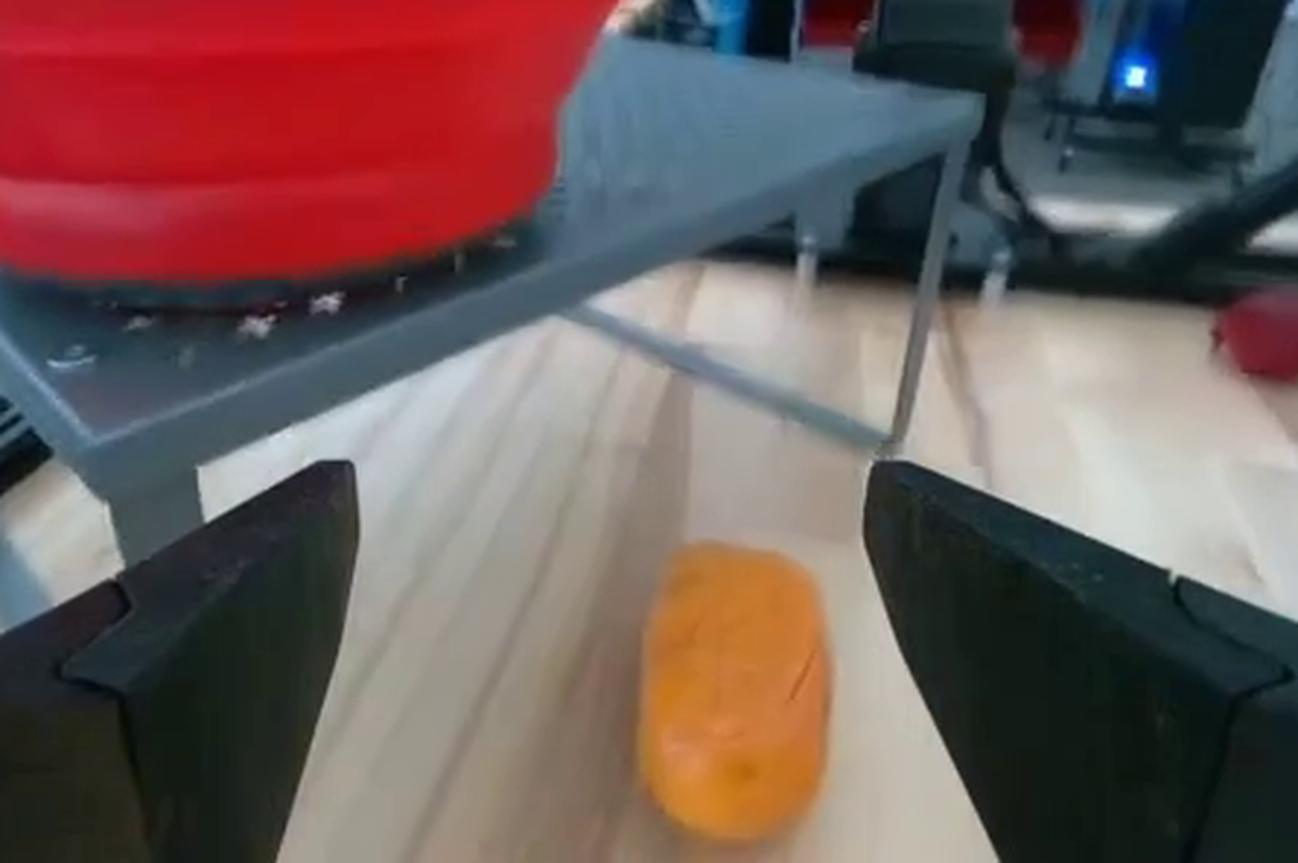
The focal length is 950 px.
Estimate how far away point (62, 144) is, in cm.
14.5
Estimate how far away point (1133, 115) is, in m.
3.448
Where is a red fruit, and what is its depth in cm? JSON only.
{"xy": [1279, 327], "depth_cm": 45.3}
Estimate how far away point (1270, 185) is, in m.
0.505
